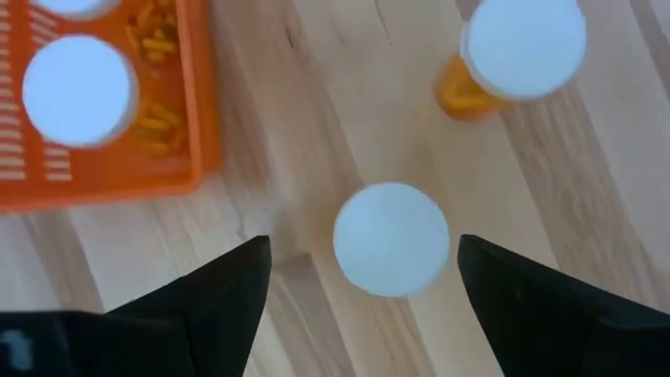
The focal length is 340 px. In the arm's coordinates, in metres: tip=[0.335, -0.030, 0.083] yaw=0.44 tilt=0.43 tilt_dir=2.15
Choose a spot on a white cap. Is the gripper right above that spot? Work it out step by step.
White cap: pixel (393, 240)
Going straight down, the gripper lands at: (367, 245)
Gap right in the image: about 0.010 m
Gap up in the image: about 0.002 m
Image right, in the arm's axes = (cos(yaw), sin(yaw)) = (cos(0.44), sin(0.44)) = (0.905, 0.426)
Image up, in the arm's axes = (-sin(yaw), cos(yaw)) = (-0.426, 0.905)
Move = gap right * image right + gap up * image up = 0.010 * (0.905, 0.426) + 0.002 * (-0.426, 0.905) = (0.008, 0.006) m
New position = tip + move = (0.335, -0.030) + (0.008, 0.006) = (0.343, -0.024) m
Distance to move = sqrt(0.008^2 + 0.006^2) = 0.010 m
Lined up (within 0.02 m)? 0.010 < 0.02, so yes
